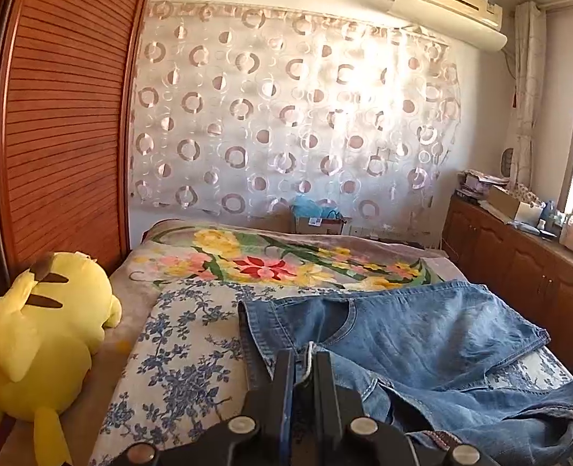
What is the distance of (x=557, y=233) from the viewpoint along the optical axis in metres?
1.499

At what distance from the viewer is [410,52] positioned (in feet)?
6.268

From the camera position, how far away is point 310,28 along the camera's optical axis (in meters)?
1.858

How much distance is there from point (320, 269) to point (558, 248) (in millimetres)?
1329

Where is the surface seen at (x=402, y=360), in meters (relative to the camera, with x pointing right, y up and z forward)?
(0.149, -0.162, 0.382)

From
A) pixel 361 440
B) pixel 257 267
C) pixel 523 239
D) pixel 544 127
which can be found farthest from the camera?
pixel 544 127

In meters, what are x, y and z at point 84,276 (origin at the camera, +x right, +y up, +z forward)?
(-0.435, -0.078, 0.606)

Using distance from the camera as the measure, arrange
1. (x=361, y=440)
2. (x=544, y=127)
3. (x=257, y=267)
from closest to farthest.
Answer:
(x=361, y=440), (x=257, y=267), (x=544, y=127)

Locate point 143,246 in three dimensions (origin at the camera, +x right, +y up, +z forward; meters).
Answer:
(-0.585, -0.040, 1.257)

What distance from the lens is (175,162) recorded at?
6.878ft

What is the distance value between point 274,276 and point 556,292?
136.7 centimetres

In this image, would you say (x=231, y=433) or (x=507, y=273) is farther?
(x=507, y=273)

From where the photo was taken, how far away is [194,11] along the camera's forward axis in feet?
5.791

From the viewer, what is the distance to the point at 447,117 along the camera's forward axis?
206.3 centimetres

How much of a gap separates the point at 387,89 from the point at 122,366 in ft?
7.026

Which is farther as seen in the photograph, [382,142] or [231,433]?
[382,142]

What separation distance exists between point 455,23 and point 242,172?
1816 mm

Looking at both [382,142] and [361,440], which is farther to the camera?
[382,142]

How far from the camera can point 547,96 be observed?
1.641 metres

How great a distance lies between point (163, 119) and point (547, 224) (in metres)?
2.537

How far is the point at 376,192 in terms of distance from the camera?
7.340 feet

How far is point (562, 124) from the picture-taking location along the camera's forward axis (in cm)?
152.6

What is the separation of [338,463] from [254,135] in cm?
214.6
